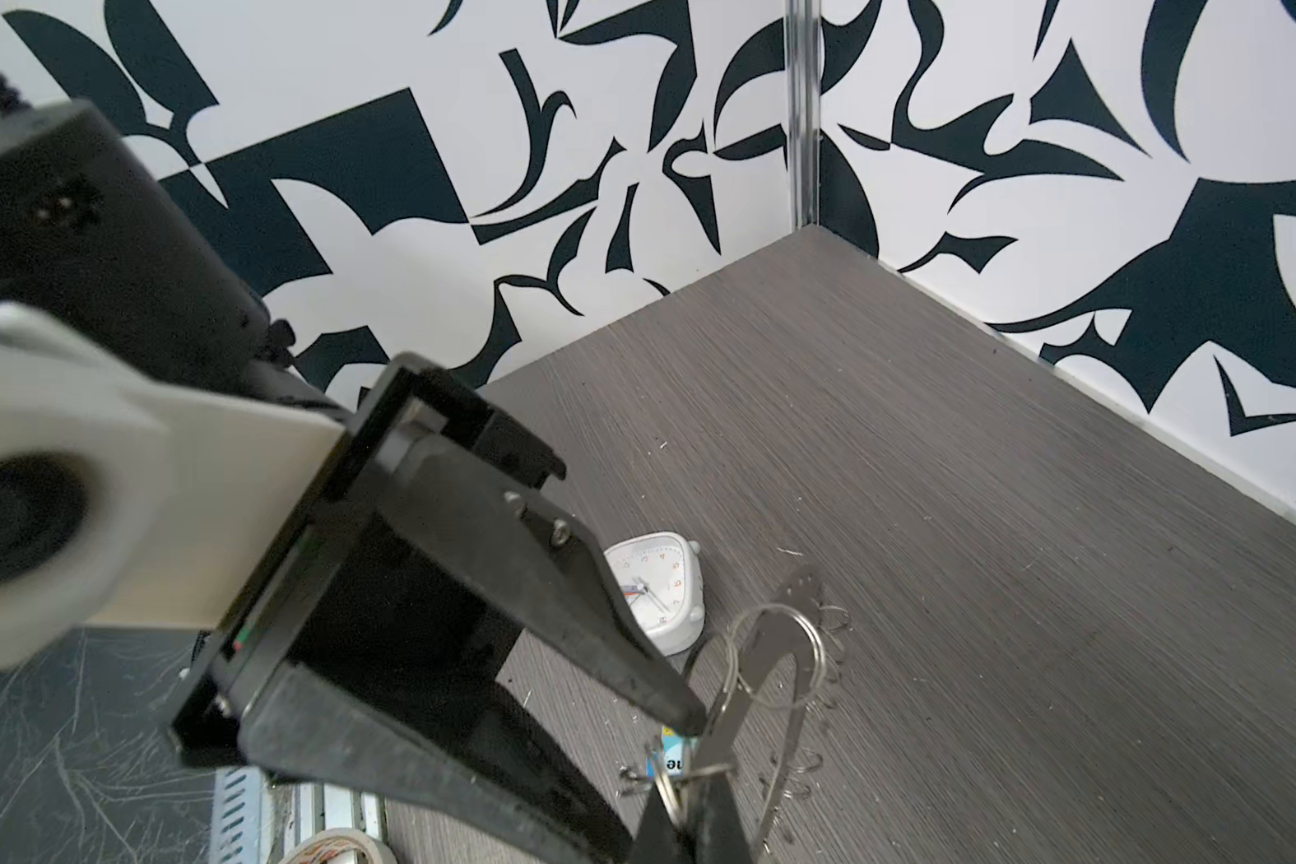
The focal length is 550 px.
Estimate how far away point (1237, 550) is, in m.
0.420
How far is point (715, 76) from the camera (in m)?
0.704
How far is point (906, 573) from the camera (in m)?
0.458
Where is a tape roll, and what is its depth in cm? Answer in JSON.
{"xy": [336, 841], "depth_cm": 38.8}
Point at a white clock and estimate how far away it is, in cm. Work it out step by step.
Position in the image: (654, 563)
Endpoints: (645, 535), (694, 643)
Size in pixels = sqrt((694 - 645)^2 + (643 - 535)^2) = 119 px
Physical size: about 9.7 cm
Depth = focal length * physical size / size in pixels = 550 * 9.7 / 119 = 44.8 cm
